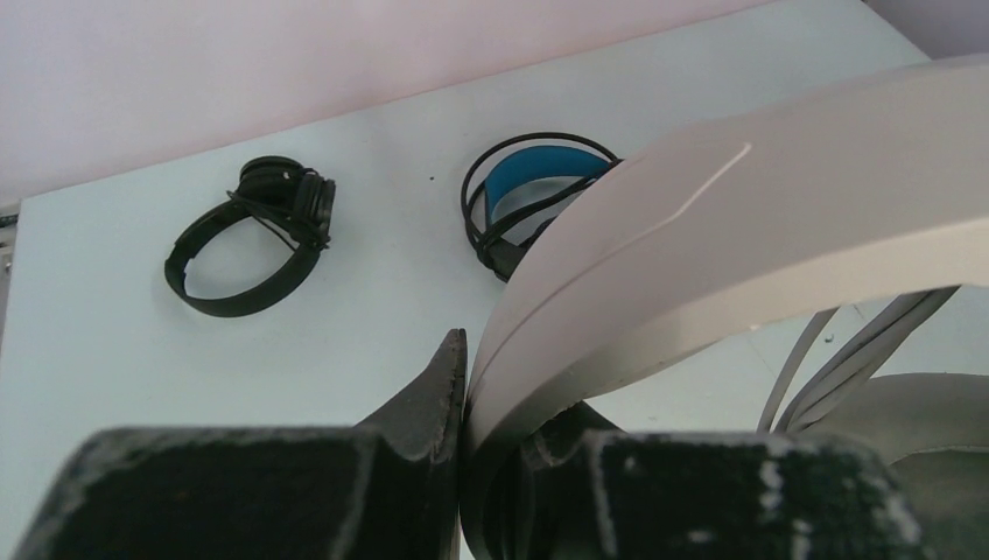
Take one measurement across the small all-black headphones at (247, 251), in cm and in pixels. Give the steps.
True span ≈ 16.6 cm
Endpoints: (196, 308), (318, 174)
Span in pixels = √((318 - 196)² + (308 - 174)²) = 181 px
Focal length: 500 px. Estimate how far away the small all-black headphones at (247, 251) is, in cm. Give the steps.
Distance from the camera = focal length × true span / span in pixels = 500 × 16.6 / 181 = 45.9 cm
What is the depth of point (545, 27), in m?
0.61
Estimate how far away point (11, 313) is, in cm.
49.1
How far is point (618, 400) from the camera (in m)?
0.44
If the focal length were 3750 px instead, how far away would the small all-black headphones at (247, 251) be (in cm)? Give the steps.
Distance from the camera = focal length × true span / span in pixels = 3750 × 16.6 / 181 = 343.9 cm
